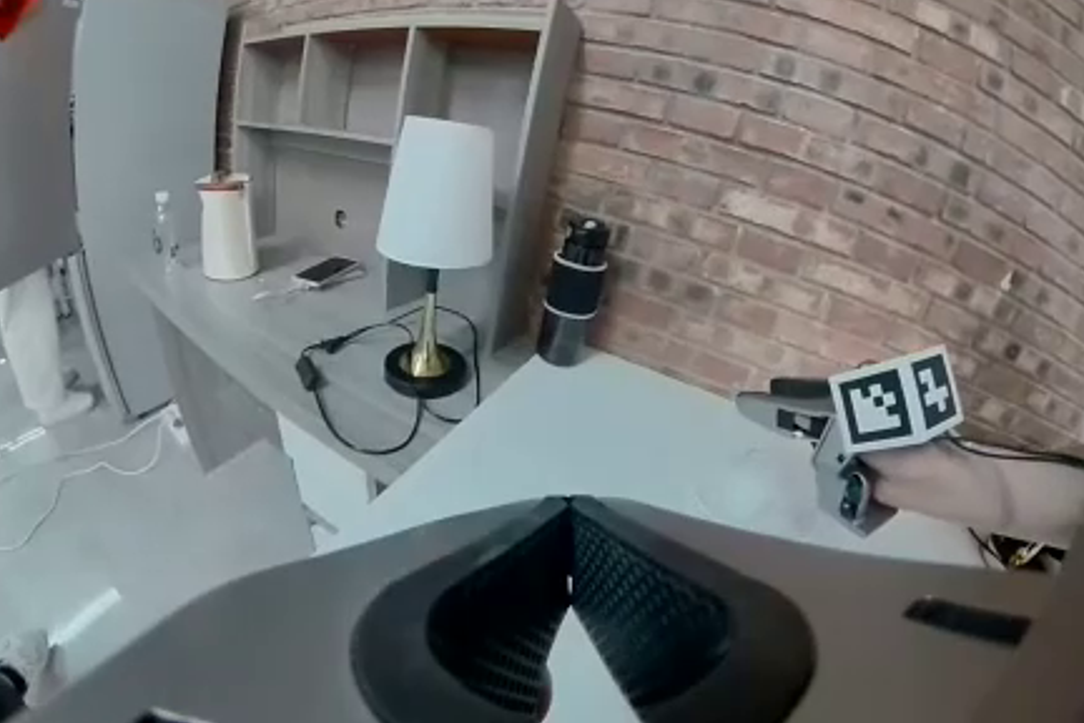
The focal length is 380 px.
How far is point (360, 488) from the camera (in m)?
0.46
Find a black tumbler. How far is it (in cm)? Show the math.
Location: (583, 259)
Endpoints: (555, 365), (592, 219)
Span in the image = sqrt((592 - 555)**2 + (365 - 219)**2) = 151 px
Actual span ~ 25.7 cm
Distance from the camera = focal length * actual span / span in the image = 380 * 25.7 / 151 = 64.7 cm
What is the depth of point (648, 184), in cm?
62.8
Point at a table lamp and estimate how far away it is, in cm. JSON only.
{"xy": [437, 197], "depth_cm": 42.5}
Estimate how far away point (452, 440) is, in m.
0.45
